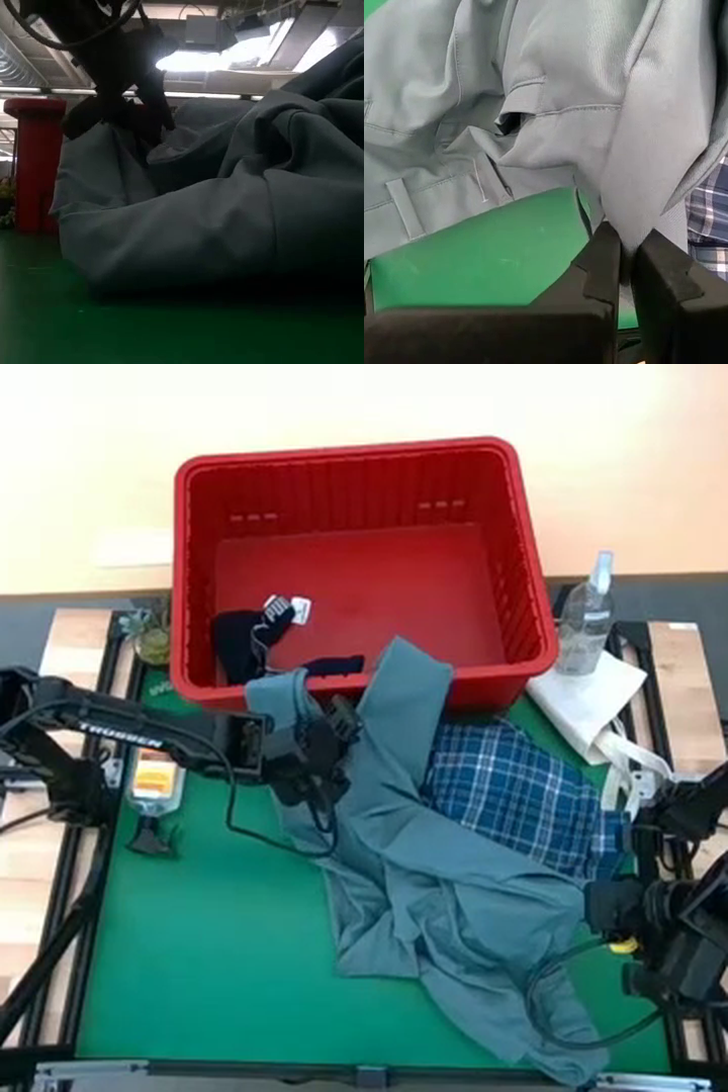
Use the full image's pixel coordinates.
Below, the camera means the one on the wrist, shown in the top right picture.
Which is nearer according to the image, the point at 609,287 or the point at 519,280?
the point at 609,287

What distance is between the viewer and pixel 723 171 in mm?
233

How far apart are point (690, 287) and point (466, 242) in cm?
29.0

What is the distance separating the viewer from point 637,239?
8.9cm

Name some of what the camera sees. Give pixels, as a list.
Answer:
- grey-blue garment (631, 202)

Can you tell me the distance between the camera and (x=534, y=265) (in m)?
0.33

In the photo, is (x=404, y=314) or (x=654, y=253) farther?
(x=654, y=253)

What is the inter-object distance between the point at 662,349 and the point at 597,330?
1.70 inches

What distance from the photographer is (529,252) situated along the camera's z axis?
328 mm

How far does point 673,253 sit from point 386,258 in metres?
0.32

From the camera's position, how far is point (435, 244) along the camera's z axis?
328mm

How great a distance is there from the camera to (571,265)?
71 millimetres

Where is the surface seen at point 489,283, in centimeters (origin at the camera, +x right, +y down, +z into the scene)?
(-5.3, 9.9, 33.0)

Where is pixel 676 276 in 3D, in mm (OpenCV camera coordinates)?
(26, 19, 63)

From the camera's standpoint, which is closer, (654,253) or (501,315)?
(501,315)

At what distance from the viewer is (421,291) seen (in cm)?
33.1

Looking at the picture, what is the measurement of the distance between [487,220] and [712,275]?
279 mm

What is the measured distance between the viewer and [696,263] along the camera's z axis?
0.220 feet
